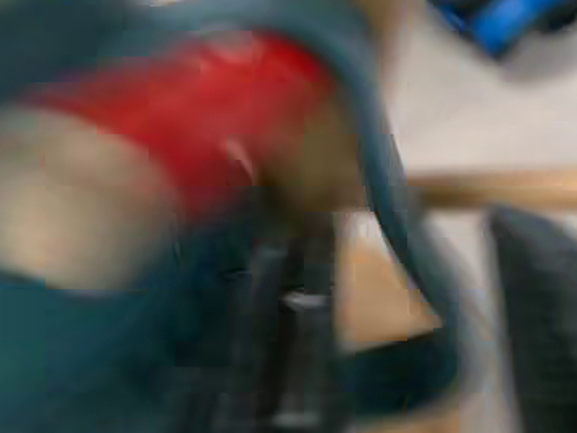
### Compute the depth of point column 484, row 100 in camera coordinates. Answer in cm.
That's 30.4 centimetres.

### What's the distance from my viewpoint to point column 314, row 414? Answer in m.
0.063 metres.

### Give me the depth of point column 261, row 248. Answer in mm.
Point column 261, row 248 sits about 83 millimetres away.

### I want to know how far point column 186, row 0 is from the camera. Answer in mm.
Point column 186, row 0 sits about 81 millimetres away.

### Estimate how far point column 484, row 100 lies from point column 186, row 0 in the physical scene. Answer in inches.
About 9.9 inches, straight-line.

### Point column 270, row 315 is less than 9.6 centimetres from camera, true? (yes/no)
yes

